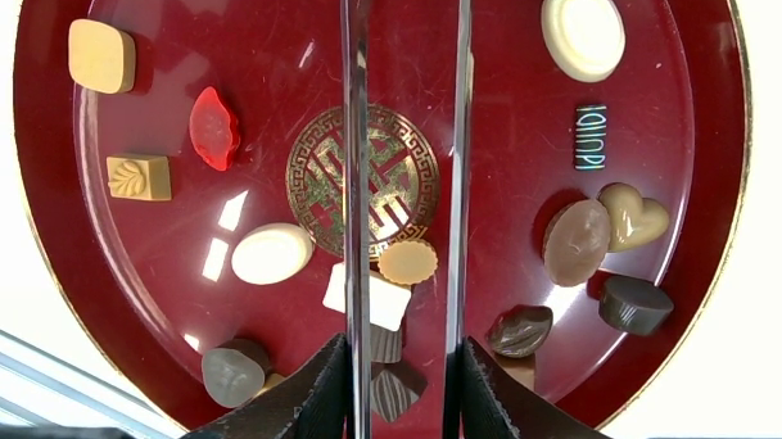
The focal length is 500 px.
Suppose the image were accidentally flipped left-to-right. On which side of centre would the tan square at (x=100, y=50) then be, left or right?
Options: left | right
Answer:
right
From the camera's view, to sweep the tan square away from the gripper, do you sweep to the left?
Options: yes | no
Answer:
yes
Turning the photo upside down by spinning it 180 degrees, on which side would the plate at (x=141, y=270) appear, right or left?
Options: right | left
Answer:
right
